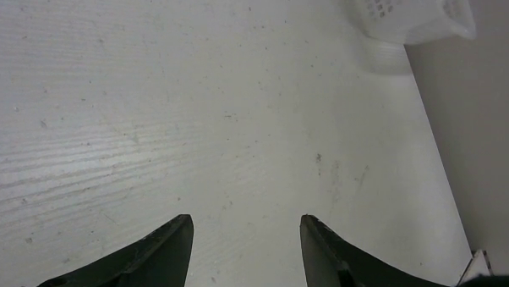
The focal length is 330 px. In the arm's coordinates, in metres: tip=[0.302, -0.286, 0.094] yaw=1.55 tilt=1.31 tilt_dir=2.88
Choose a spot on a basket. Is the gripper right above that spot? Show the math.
Basket: at (408, 11)
Where the gripper would land: (161, 244)
Offset right in the picture ~ 0.275 m
Offset up in the picture ~ 0.325 m
Picture right, in the arm's axes = (cos(yaw), sin(yaw)) = (cos(1.55), sin(1.55)) = (0.021, 1.000)
Picture up, in the arm's axes = (-sin(yaw), cos(yaw)) = (-1.000, 0.021)
Move = offset right * picture right + offset up * picture up = 0.275 * (0.021, 1.000) + 0.325 * (-1.000, 0.021) = (-0.319, 0.282) m
Goal = tip + move = (0.302, -0.286) + (-0.319, 0.282) = (-0.017, -0.004) m
Length of the move = sqrt((-0.319)**2 + 0.282**2) = 0.426 m
Lined up (within 0.02 m)? 0.426 >= 0.02, so no
